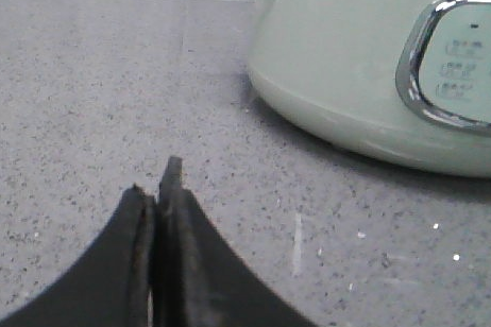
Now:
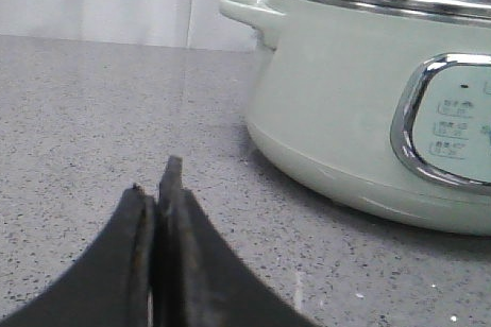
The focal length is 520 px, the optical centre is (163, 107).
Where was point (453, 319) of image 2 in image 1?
[455, 257]
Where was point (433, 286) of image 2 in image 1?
[435, 226]
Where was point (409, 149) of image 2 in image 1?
[415, 91]
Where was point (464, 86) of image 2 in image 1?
[474, 26]
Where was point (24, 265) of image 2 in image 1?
[23, 207]
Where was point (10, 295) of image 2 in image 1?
[9, 235]
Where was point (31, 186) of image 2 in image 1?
[29, 132]
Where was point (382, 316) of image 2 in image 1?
[383, 255]
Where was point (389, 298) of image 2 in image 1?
[391, 238]
